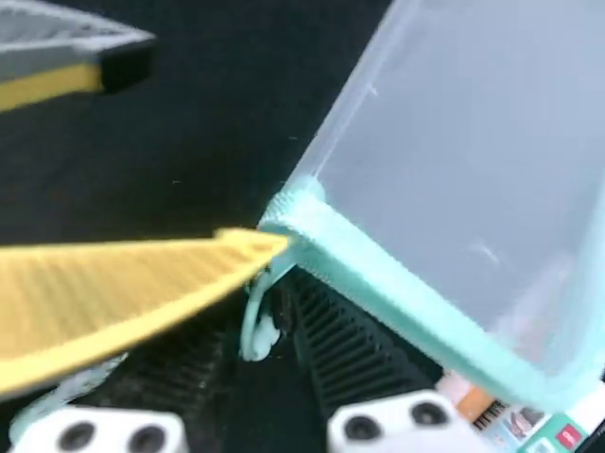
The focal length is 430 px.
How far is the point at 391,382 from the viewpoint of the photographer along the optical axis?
8.6 centimetres

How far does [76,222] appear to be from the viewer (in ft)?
0.619

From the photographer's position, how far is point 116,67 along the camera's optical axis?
107mm

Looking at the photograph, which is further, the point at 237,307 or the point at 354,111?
the point at 354,111

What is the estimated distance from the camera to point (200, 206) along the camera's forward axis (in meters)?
0.193

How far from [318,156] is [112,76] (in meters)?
0.107

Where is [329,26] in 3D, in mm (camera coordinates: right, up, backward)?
(15, 88, -197)

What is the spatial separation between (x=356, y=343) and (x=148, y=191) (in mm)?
130

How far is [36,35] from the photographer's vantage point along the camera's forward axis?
0.326ft

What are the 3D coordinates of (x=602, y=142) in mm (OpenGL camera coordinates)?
(154, 39, -217)

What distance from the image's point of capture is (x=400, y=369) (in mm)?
88

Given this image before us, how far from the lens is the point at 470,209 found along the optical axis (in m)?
0.212

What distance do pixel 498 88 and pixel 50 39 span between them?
0.184 meters

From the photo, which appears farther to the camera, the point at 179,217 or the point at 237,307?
the point at 179,217

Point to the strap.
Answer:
[251, 326]

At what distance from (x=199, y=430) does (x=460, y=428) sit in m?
0.047

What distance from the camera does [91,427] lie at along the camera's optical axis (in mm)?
73
